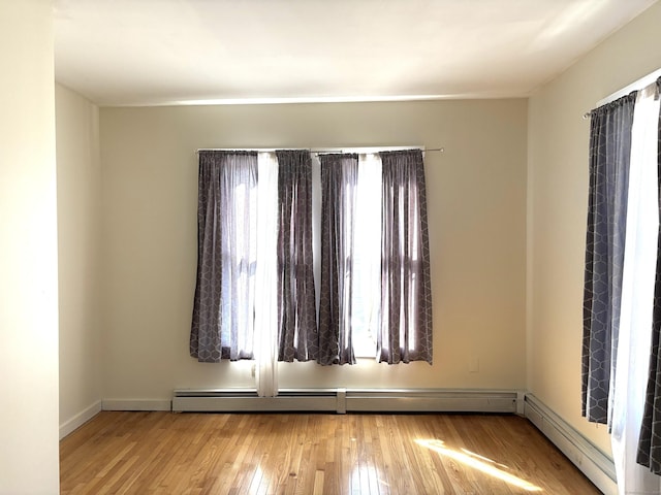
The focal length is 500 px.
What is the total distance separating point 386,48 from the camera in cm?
307

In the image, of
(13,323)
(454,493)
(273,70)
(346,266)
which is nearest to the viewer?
(13,323)

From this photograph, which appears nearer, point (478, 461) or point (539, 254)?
point (478, 461)

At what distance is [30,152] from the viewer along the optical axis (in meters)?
2.22

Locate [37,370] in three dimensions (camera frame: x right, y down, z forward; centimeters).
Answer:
(-132, 56, 226)

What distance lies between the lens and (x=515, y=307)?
168 inches

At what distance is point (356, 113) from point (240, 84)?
1.04m

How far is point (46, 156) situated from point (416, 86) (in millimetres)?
2646

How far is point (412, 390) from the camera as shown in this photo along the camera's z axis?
429 centimetres

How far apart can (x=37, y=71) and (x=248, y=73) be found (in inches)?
60.1

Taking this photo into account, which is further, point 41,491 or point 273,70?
point 273,70

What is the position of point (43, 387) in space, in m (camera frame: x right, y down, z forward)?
(-1.32, 0.64, 2.31)

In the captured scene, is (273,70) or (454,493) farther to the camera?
(273,70)

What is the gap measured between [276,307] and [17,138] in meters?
2.47

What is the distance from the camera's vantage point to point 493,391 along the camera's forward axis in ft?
14.0

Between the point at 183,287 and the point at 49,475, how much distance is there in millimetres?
2136

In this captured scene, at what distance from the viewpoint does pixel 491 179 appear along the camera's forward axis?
13.9 ft

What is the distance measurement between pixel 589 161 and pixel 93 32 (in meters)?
2.96

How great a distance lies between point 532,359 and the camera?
416cm

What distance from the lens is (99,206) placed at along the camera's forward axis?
14.3ft

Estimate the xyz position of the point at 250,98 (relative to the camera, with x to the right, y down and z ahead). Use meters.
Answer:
(-0.67, -1.24, 4.18)

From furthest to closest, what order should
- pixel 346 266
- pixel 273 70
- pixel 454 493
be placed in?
pixel 346 266 > pixel 273 70 > pixel 454 493

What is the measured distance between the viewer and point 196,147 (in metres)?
4.34
